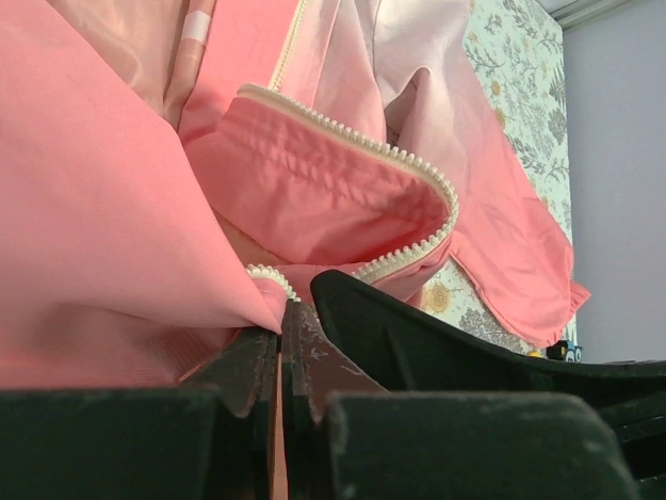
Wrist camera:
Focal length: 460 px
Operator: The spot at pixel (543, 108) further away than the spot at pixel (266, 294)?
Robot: yes
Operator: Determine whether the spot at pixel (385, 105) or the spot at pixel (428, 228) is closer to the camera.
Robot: the spot at pixel (428, 228)
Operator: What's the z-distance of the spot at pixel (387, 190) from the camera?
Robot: 19.2 cm
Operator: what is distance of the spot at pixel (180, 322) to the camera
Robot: 13.2 cm
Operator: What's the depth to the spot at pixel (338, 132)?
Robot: 19.0 cm
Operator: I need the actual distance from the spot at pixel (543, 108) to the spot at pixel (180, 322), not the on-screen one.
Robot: 67.9 cm
